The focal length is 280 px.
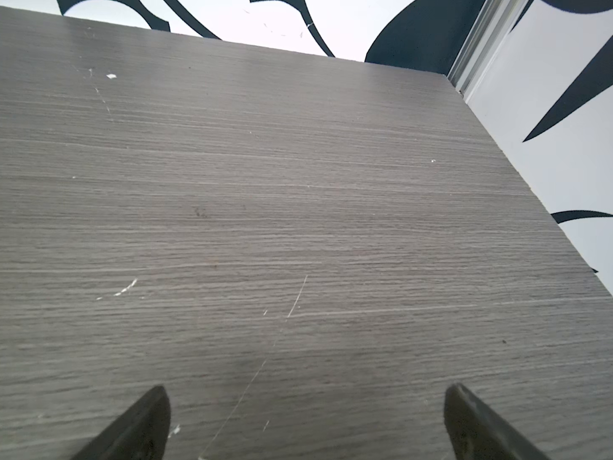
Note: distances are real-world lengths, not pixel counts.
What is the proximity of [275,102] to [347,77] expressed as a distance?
0.394 ft

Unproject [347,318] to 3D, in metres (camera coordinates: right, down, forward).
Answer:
(0.024, 0.048, 0.162)

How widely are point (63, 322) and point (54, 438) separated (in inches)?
1.82

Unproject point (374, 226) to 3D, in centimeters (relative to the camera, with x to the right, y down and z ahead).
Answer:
(5.1, -0.2, 21.1)

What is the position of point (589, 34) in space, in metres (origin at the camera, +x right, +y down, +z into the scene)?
(0.284, -0.183, 0.276)

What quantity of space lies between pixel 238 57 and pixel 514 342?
37.4 cm

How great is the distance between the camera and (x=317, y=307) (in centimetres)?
16.3

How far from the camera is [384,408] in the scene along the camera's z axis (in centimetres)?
13.7

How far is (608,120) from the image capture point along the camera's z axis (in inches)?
10.15

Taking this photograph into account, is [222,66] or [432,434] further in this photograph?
[222,66]

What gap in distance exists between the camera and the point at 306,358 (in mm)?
145

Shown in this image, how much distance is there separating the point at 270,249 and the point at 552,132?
0.343 metres

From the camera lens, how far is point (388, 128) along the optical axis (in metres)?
0.303

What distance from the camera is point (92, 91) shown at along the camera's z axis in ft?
0.828

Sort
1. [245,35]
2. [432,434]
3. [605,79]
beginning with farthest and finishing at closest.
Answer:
[245,35] > [605,79] > [432,434]

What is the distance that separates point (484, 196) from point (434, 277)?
0.121m

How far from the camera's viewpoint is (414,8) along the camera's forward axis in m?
0.377

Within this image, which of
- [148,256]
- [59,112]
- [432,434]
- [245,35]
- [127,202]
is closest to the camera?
[432,434]

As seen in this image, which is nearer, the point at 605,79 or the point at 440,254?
the point at 440,254

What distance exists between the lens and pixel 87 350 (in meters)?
0.133

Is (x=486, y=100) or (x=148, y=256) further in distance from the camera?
(x=486, y=100)

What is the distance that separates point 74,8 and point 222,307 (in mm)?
403

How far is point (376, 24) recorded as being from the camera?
386 mm
